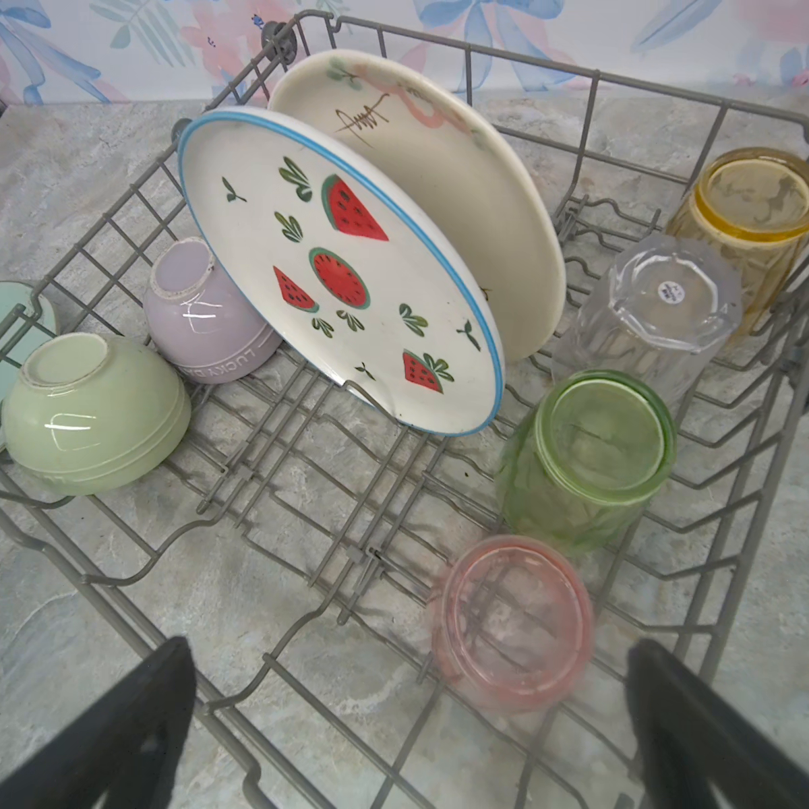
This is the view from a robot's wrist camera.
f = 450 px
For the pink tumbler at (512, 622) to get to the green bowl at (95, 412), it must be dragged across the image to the left.
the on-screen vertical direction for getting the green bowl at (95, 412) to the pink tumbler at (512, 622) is down
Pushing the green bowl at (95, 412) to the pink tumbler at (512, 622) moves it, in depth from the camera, closer
